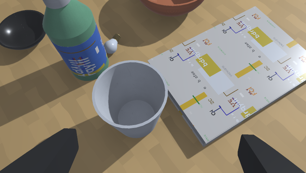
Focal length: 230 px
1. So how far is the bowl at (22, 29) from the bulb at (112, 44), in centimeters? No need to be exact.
18 centimeters
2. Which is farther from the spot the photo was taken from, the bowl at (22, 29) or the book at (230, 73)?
the bowl
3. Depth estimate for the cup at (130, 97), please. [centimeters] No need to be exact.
33 centimeters
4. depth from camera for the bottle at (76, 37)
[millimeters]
273 millimeters
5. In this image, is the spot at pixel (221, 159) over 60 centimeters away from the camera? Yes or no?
no
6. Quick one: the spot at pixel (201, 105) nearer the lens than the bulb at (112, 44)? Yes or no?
yes
